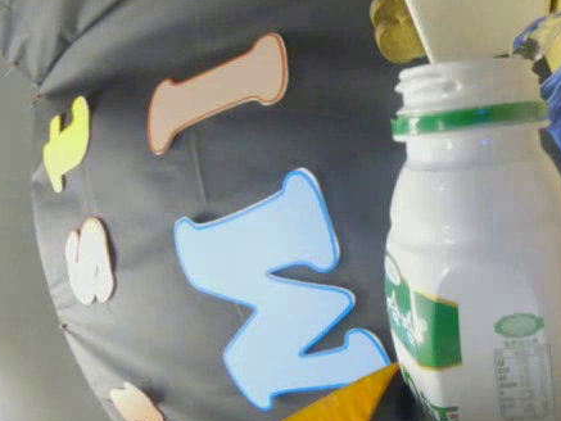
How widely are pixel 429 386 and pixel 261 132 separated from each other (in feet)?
1.812

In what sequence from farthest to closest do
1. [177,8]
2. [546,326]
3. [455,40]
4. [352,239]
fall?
[177,8] → [352,239] → [455,40] → [546,326]

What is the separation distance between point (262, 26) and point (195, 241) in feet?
1.310

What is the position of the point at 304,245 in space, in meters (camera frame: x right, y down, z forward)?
(0.034, 0.056, 0.586)

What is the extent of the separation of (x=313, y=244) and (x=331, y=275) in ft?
0.178

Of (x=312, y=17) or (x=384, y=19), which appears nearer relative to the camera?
(x=384, y=19)

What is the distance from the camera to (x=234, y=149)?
63.7cm

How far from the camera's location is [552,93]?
323 mm

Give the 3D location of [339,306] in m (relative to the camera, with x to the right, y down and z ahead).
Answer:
(0.076, 0.152, 0.570)

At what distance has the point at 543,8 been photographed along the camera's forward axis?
320 mm

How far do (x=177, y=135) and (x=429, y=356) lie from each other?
67.7cm

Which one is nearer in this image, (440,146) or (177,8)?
(440,146)

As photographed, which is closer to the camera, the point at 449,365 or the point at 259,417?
the point at 449,365

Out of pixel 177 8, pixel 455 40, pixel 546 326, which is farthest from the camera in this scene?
pixel 177 8

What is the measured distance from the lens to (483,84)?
0.076 m

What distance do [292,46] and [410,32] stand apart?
22.4 centimetres

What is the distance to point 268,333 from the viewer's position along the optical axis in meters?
0.633

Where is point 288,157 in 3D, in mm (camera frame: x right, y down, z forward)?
(9, -84, 588)

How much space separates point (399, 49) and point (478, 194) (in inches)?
17.14

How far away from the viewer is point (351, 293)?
0.560 meters

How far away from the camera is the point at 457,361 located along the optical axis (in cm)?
8.5

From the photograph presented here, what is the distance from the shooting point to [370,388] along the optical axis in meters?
0.117

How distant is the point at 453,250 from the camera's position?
0.266 ft
